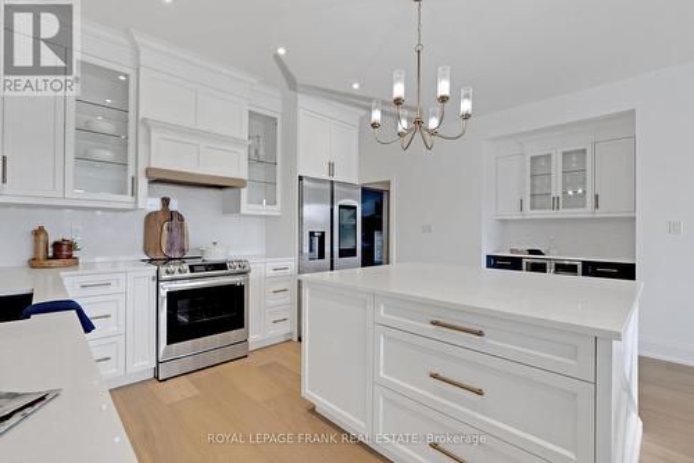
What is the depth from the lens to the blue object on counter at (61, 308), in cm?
124.6
